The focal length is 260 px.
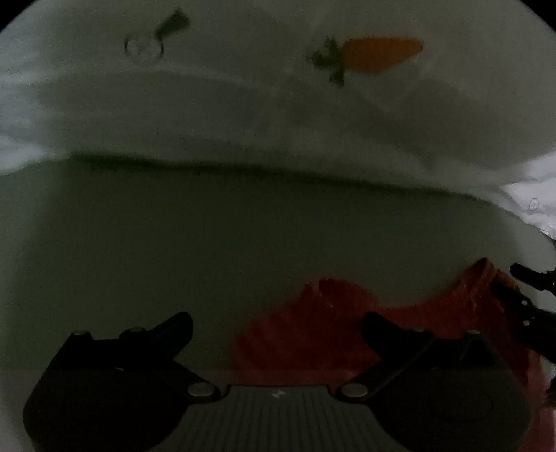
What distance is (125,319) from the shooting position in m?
0.120

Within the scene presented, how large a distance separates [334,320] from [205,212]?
0.334 feet

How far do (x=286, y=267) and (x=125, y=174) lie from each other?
5.38 inches

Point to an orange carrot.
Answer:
[379,54]

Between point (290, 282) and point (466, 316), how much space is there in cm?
12.5

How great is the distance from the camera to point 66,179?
15.3 cm

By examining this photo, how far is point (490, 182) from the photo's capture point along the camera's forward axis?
22.7cm

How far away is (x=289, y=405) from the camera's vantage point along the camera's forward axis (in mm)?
59

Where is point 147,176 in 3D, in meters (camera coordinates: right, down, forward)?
(-0.095, -0.052, 0.167)

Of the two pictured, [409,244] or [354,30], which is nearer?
[354,30]

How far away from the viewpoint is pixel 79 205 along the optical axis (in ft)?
0.475

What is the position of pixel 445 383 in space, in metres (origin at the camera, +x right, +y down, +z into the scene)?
(0.049, 0.040, 0.058)

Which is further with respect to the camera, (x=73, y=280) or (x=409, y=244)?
(x=409, y=244)

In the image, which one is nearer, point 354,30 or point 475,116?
point 354,30

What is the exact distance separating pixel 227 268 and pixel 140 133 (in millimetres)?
121

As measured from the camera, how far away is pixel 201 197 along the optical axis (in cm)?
16.6

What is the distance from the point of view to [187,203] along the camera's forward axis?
0.161 metres

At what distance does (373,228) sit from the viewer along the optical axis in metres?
0.182
